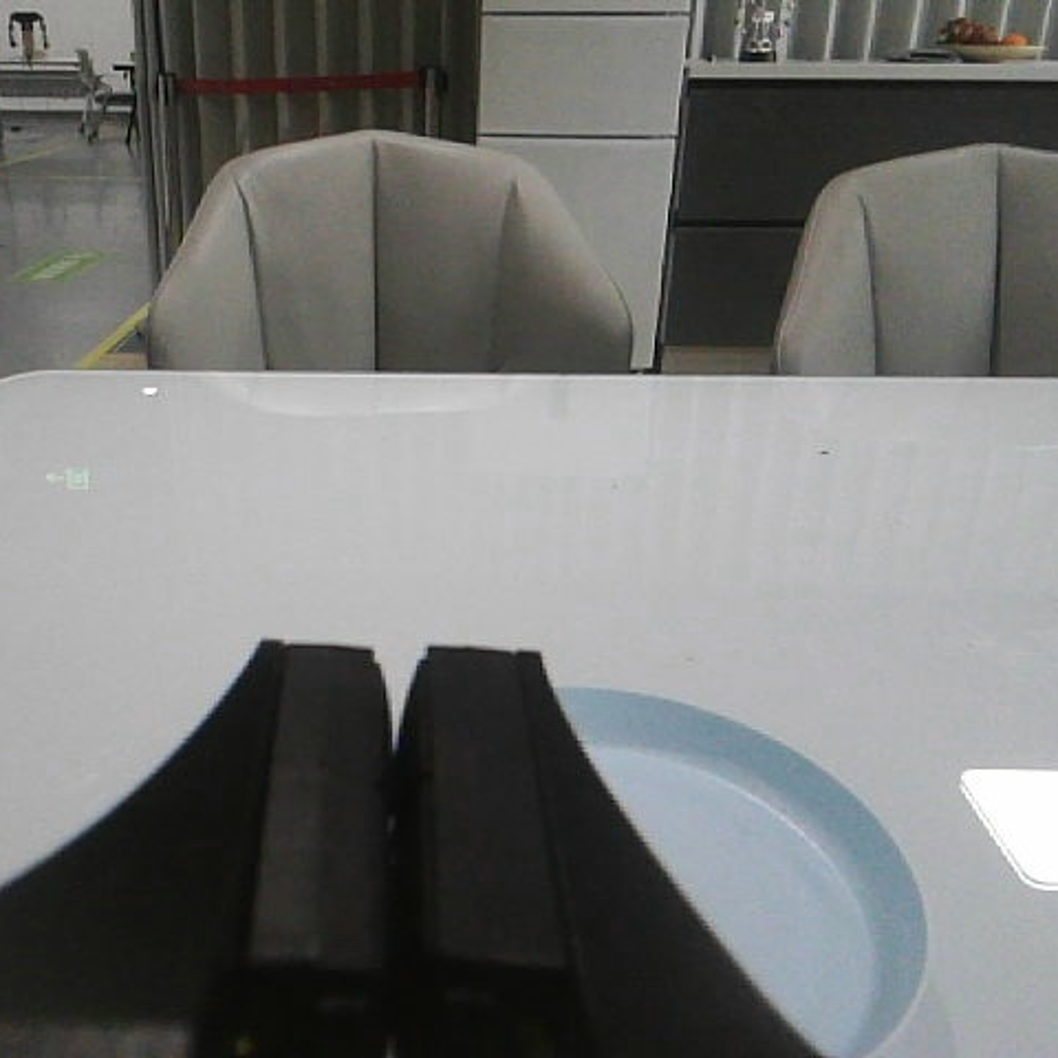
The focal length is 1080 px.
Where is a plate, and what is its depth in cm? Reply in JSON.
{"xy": [776, 860], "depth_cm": 37.1}
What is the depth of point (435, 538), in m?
0.606
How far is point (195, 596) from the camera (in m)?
0.545
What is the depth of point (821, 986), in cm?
32.2
